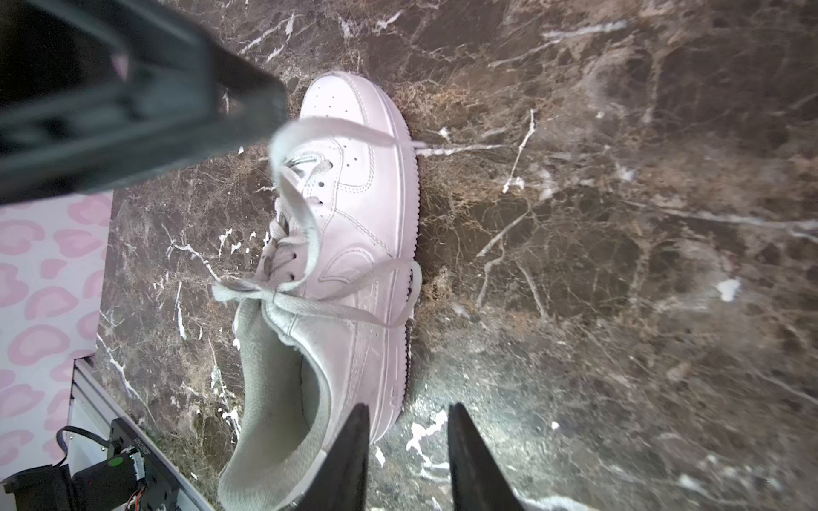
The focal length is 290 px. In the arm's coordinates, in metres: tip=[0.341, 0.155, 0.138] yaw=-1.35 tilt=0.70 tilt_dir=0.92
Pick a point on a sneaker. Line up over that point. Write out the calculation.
Sneaker: pixel (325, 307)
Where the gripper would land: (488, 340)
Offset right in the image ~ -0.073 m
Offset up in the image ~ 0.027 m
Image right, in the arm's axes = (cos(yaw), sin(yaw)) = (cos(-1.35), sin(-1.35)) = (0.219, -0.976)
Image up, in the arm's axes = (-sin(yaw), cos(yaw)) = (0.976, 0.219)
Move = offset right * image right + offset up * image up = -0.073 * (0.219, -0.976) + 0.027 * (0.976, 0.219) = (0.010, 0.077) m
New position = tip + move = (0.341, 0.155) + (0.010, 0.077) = (0.351, 0.232) m
Length of the move = sqrt(0.010**2 + 0.077**2) = 0.078 m
Already lined up (within 0.02 m)? 0.078 >= 0.02, so no
